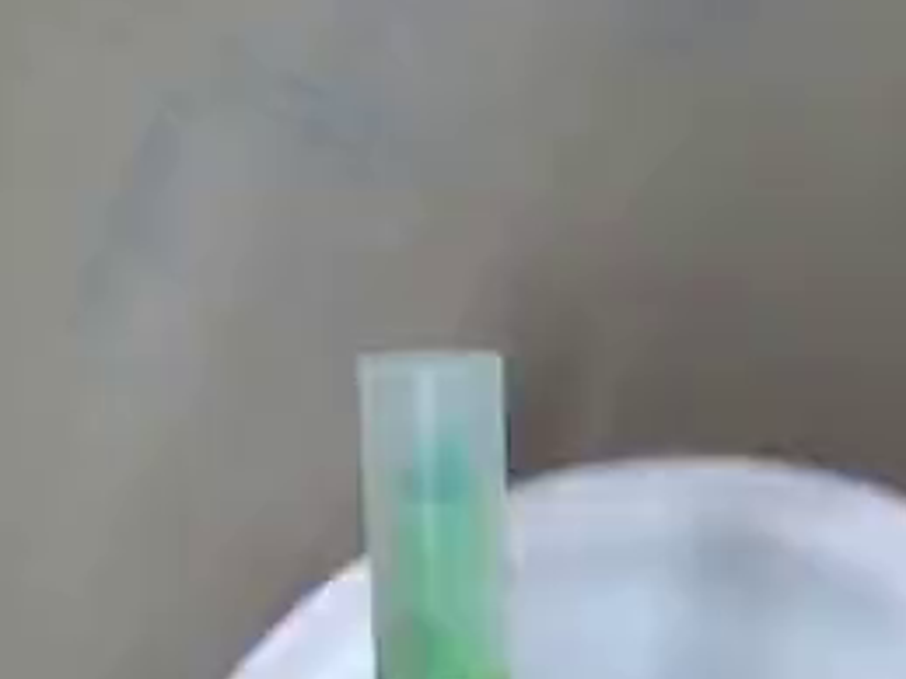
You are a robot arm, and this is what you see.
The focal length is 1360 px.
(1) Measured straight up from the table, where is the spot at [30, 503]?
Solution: It's 0.0 cm up.
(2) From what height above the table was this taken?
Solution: The camera is at 22.6 cm.
